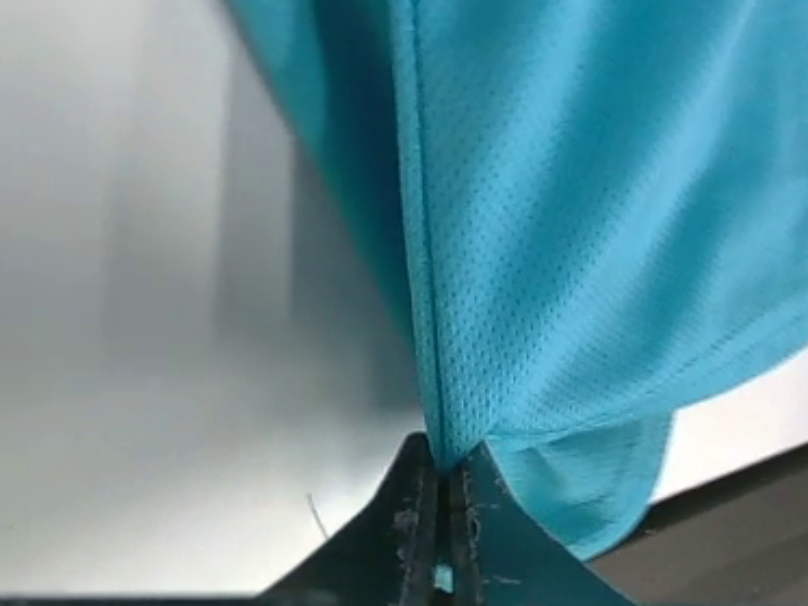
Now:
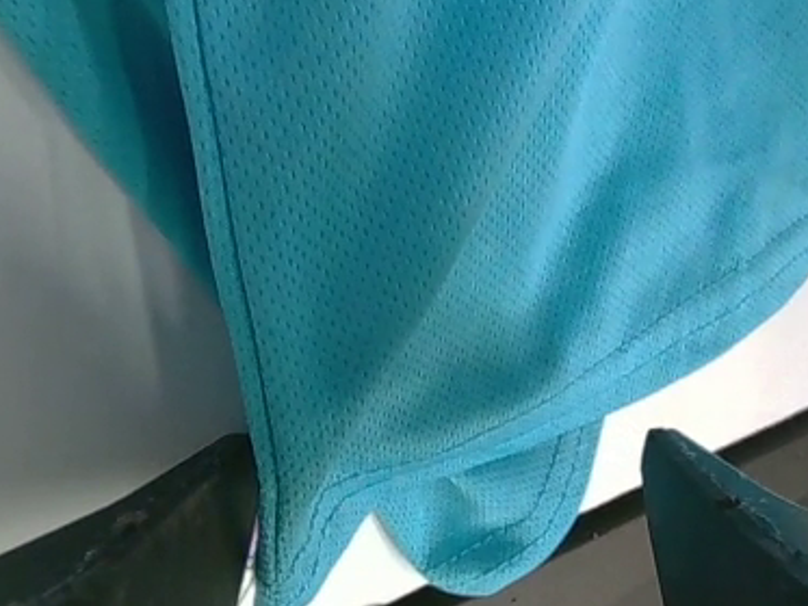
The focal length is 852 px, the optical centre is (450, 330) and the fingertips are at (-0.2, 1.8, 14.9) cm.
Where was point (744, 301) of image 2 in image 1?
out of view
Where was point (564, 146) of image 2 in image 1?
[676, 150]
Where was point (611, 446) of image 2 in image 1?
[679, 438]
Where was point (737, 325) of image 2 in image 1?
out of view
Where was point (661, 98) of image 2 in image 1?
[755, 111]
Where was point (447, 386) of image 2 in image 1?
[575, 368]
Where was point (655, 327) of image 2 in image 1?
[743, 328]
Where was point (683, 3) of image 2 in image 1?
[777, 23]
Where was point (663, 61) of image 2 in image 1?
[757, 77]
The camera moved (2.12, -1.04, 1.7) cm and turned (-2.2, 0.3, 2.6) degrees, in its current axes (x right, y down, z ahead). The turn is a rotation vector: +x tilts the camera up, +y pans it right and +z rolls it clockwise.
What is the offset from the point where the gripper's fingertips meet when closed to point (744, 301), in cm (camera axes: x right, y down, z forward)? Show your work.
In image 1: out of view, so can't triangulate
Estimated depth ≈ 20.3 cm
Right of the camera = (x - centre x) · depth / focal length = (744 - 450) · 20.3 / 852 = 7.0 cm
Down from the camera = (y - centre y) · depth / focal length = (301 - 330) · 20.3 / 852 = -0.7 cm
Offset = (right, down, depth) - fingertips = (7.0, -0.7, 20.3) - (-0.2, 1.8, 14.9) = (7.2, -2.5, 5.4) cm
Is that point where the fingertips would close? no
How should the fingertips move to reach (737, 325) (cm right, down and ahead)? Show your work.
In image 1: out of view, so can't triangulate
Estimated depth ≈ 20.4 cm
Right of the camera = (x - centre x) · depth / focal length = (737 - 450) · 20.4 / 852 = 6.9 cm
Down from the camera = (y - centre y) · depth / focal length = (325 - 330) · 20.4 / 852 = -0.1 cm
Offset = (right, down, depth) - fingertips = (6.9, -0.1, 20.4) - (-0.2, 1.8, 14.9) = (7.1, -1.9, 5.5) cm
Is that point where the fingertips would close? no
